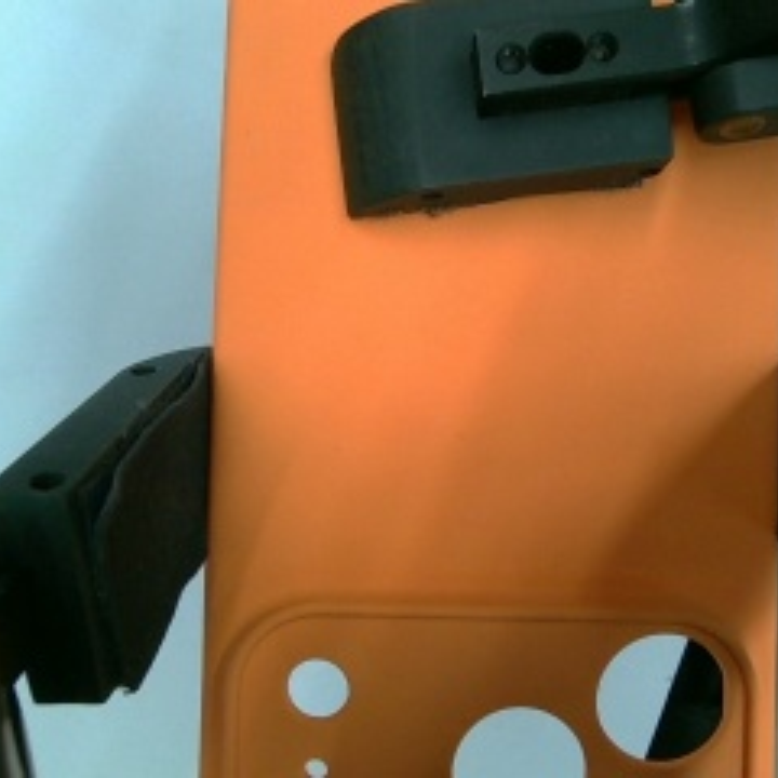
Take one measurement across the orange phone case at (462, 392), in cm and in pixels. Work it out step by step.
Physical span: about 6.8 cm
Endpoints: (217, 387), (774, 400)
Apparent span = sqrt((774 - 217)^2 + (400 - 387)^2) = 557 px
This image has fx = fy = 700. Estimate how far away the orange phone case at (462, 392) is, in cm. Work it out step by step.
Depth = focal length * physical span / apparent span = 700 * 6.8 / 557 = 8.5 cm
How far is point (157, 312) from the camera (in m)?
0.199
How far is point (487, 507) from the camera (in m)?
0.086
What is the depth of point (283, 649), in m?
0.087
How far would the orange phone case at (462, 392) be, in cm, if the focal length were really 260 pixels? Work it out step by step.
Depth = focal length * physical span / apparent span = 260 * 6.8 / 557 = 3.2 cm
